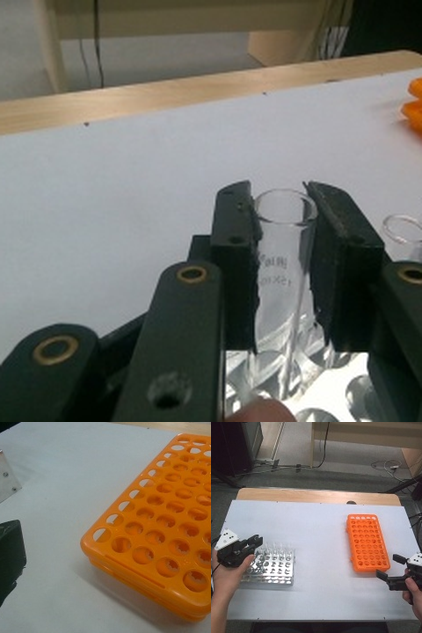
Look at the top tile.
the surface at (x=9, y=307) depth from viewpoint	219 mm.
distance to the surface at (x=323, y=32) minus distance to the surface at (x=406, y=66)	1143 mm.
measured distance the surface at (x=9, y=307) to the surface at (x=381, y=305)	208 mm.
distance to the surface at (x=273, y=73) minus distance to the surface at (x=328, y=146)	168 mm.
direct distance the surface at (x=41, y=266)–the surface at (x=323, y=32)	1848 mm.
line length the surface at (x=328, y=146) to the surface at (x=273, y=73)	214 mm.
